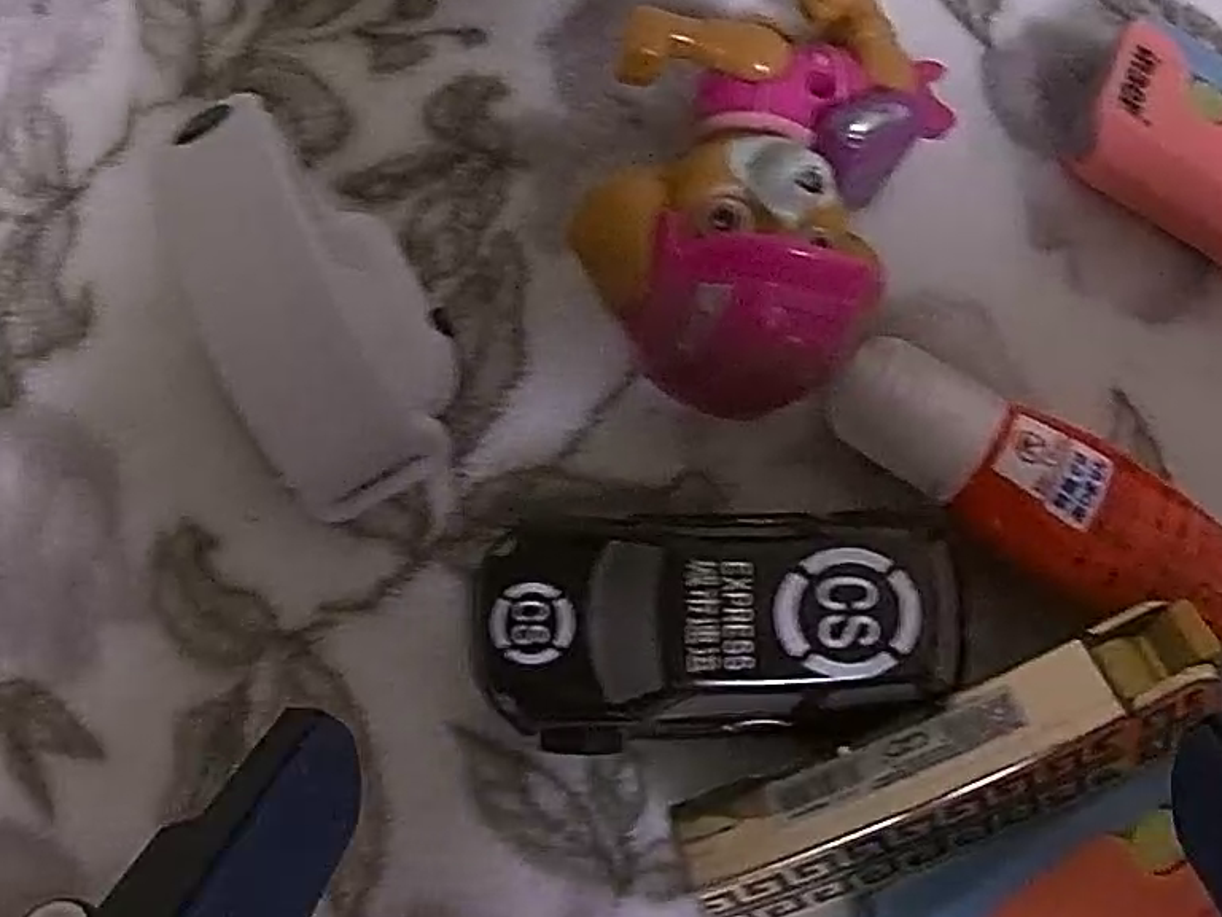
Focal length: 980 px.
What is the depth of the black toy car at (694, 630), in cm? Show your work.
Physical size ≈ 6.9 cm
Edges: (472, 639), (962, 621)
Size in pixels = √((962 − 472)² + (639 − 621)²) = 490 px
Depth = focal length × physical size / size in pixels = 980 × 6.9 / 490 = 13.8 cm
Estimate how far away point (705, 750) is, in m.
0.15
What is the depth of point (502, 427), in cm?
15.3
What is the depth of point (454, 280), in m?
0.16
